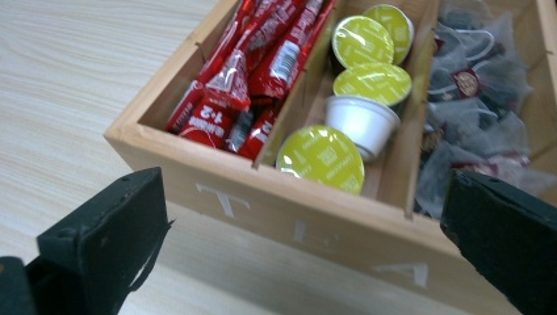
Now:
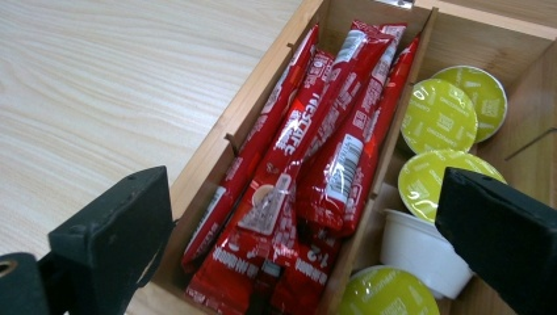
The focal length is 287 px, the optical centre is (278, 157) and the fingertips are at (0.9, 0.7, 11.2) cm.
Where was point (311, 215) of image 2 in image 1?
[261, 91]
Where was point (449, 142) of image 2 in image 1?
[372, 60]
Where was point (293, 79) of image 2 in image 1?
[245, 7]
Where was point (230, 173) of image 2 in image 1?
[200, 72]
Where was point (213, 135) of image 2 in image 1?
[185, 44]
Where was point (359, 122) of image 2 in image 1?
[296, 34]
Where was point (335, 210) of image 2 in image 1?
[278, 85]
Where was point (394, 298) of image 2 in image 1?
[327, 147]
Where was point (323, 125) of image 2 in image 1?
[265, 25]
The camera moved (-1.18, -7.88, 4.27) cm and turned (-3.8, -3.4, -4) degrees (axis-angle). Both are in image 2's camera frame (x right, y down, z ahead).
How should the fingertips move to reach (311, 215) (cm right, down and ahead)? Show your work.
Match in image 1: (261, 91)
Lens distortion: small
With the camera's turn undone = (261, 91) rotated by (3.8, 3.4, 4) degrees = (283, 70)
Shift in y = 70 − 215 = -145 px
Pixels from centre = 70 − 157 = -87 px
Depth = (focal length × move down − pixels from centre × move ahead) ÷ shift = (287 × (-7.88) − (-87) × 4.27) ÷ (-145) = (-2261.56 − (-371.49)) ÷ (-145) = -1890.07 ÷ (-145) = 13.0 cm
Right of the camera = (x − centre x) × depth ÷ focal length = (311 − 278) × 13.0 ÷ 287 = 1.5 cm
Down from the camera = (y − centre y) × depth ÷ focal length = (215 − 157) × 13.0 ÷ 287 = 2.6 cm
From the fingertips = (right, down, depth) − fingertips = (1.5, 2.6, 13.0) − (0.9, 0.7, 11.2) = (0.6, 1.9, 1.8) cm
Is that point where the fingertips would close? no
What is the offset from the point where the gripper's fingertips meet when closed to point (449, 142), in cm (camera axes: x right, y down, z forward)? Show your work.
Match in image 1: (372, 60)
Lens distortion: small
With the camera's turn undone = (372, 60) rotated by (3.8, 3.4, 4) degrees = (401, 44)
Shift in y = 44 − 142 = -98 px
Pixels from centre = 44 − 157 = -113 px
Depth = (focal length × move down − pixels from centre × move ahead) ÷ shift = (287 × (-7.88) − (-113) × 4.27) ÷ (-98) = (-2261.56 − (-482.51)) ÷ (-98) = -1779.05 ÷ (-98) = 18.2 cm
Right of the camera ≈ 11.0 cm
Down from the camera ≈ -0.9 cm
From the fingertips = (right, down, depth) − fingertips = (11.0, -0.9, 18.2) − (0.9, 0.7, 11.2) = (10.1, -1.6, 7.0) cm
Is that point where the fingertips would close? no
